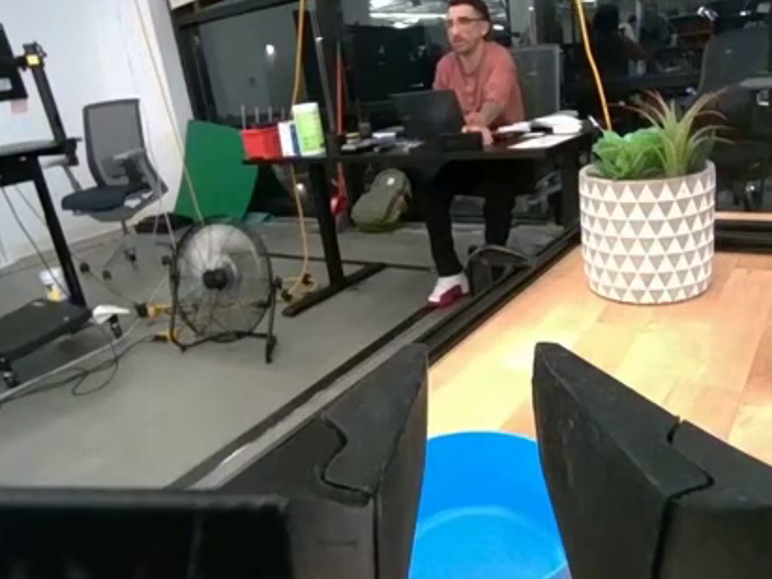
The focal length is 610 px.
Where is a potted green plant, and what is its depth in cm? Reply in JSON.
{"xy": [645, 184], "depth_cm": 56.5}
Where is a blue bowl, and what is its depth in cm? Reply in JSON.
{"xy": [488, 553], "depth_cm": 32.8}
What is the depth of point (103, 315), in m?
2.999
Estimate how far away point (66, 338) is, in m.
2.973
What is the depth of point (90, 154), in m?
3.407
